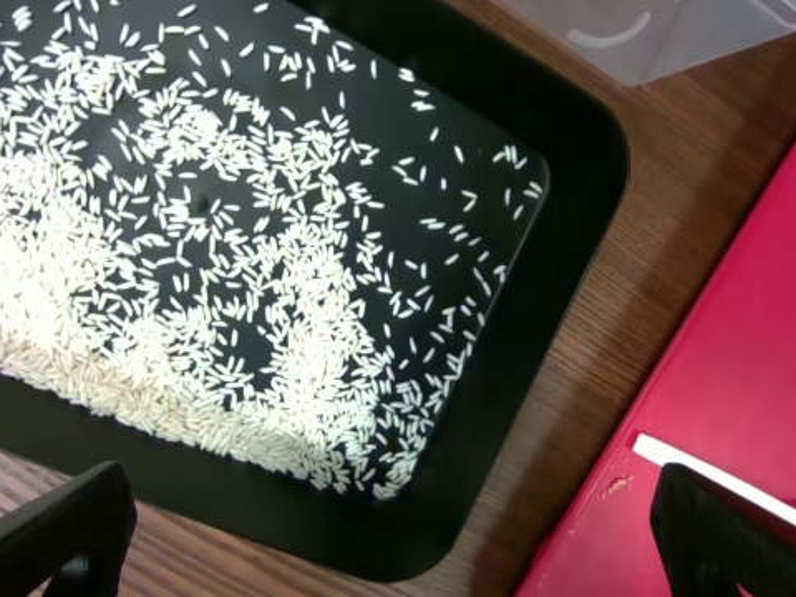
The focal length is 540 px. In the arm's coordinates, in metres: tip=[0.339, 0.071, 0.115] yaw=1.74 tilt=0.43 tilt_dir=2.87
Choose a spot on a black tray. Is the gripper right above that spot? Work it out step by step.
Black tray: pixel (380, 539)
Going straight down, the gripper lands at: (336, 362)
Error right in the image ≈ 0.016 m
Error up in the image ≈ -0.068 m
Image right, in the arm's axes = (cos(yaw), sin(yaw)) = (cos(1.74), sin(1.74)) = (-0.168, 0.986)
Image up, in the arm's axes = (-sin(yaw), cos(yaw)) = (-0.986, -0.168)
Move = error right × image right + error up × image up = 0.016 × (-0.168, 0.986) + (-0.068) × (-0.986, -0.168) = (0.064, 0.027) m
Target = tip + move = (0.339, 0.071) + (0.064, 0.027) = (0.403, 0.098) m
Distance to move = √(0.064² + 0.027²) = 0.069 m
Lined up (within 0.02 m)? 0.069 ≥ 0.02, so no
